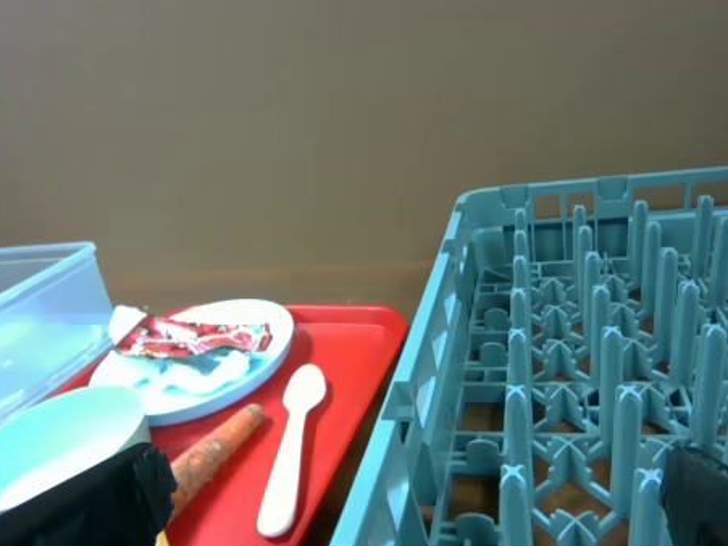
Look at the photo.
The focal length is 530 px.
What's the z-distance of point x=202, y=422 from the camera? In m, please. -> Somewhere near 0.433 m.
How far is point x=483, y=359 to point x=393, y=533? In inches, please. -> About 7.8 in apart.
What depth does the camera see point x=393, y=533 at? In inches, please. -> Approximately 8.9 in.
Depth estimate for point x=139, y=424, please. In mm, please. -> I'd estimate 378 mm.
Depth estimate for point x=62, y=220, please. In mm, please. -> Depth: 802 mm.
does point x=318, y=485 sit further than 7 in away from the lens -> yep
